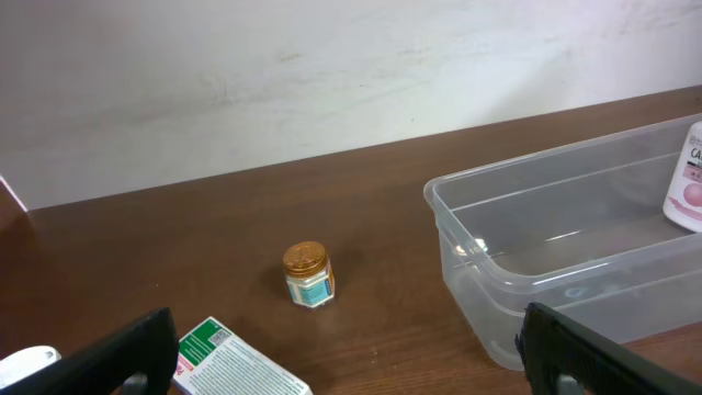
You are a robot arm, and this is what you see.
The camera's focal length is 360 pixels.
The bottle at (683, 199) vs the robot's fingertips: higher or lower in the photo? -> higher
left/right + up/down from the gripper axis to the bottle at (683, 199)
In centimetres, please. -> 30.2 centimetres right, then 7.0 centimetres down
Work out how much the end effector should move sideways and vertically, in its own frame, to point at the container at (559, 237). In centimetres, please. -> 20.8 centimetres right, then 12.0 centimetres down
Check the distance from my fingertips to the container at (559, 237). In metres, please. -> 0.335 metres
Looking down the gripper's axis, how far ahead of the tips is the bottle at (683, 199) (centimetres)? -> 21.9 centimetres
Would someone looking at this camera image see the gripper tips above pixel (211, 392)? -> yes
